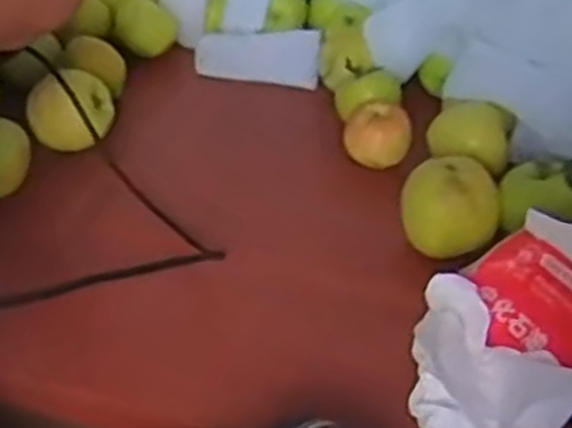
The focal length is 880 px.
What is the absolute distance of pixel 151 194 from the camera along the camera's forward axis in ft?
2.203

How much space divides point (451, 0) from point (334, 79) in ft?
0.396

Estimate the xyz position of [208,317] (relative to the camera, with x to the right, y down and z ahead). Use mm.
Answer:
(-52, 70, 588)

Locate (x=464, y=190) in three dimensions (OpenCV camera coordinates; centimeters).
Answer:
(12.4, -1.6, 60.8)

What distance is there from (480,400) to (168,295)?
8.64 inches

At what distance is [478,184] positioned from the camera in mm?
607

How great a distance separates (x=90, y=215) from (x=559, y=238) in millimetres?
346

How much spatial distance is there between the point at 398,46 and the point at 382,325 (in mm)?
314

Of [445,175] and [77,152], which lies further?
[77,152]

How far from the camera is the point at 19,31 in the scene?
0.507 metres

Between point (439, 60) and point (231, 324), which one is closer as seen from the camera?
point (231, 324)

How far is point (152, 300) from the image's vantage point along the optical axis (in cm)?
59.4

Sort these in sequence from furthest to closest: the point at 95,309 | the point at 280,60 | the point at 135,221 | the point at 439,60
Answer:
1. the point at 280,60
2. the point at 439,60
3. the point at 135,221
4. the point at 95,309

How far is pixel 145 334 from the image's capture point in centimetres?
57.4

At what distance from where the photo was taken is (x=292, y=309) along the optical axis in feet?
1.969

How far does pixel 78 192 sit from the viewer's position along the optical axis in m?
0.685

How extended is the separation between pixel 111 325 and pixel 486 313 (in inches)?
9.51

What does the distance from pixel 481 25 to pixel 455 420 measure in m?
0.339

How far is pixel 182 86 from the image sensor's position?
827mm

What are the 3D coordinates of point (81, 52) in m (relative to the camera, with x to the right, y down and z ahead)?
(-0.175, -0.138, 0.750)

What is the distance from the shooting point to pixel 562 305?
54.0 cm

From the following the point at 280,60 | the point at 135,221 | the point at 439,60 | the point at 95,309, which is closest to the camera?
the point at 95,309

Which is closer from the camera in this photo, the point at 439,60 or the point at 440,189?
the point at 440,189
